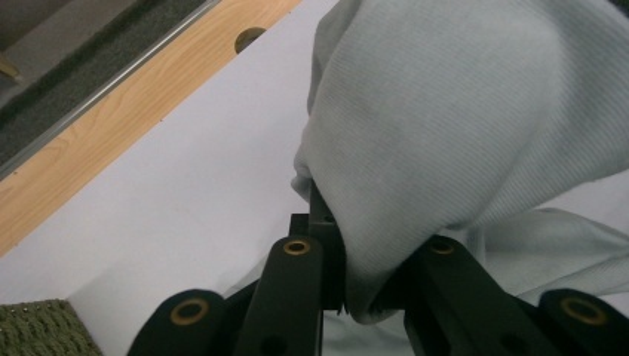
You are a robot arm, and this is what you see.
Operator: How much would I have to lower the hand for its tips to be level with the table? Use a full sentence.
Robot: The tool tip's height over the table is 20.3 centimetres.
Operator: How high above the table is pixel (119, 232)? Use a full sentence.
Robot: Measured up from the table, pixel (119, 232) is at 0.0 centimetres.
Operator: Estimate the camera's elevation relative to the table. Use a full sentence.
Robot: The camera is 31.5 centimetres above the table.
